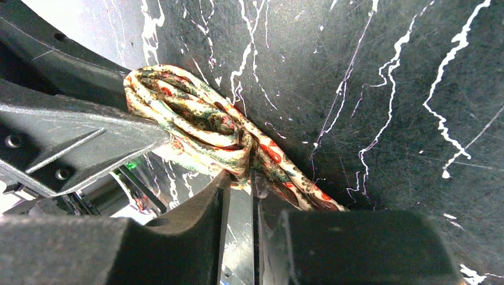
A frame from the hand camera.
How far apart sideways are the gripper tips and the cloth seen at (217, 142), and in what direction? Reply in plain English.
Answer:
9 mm left, approximately.
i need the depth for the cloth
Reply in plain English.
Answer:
Somewhere near 125 mm.
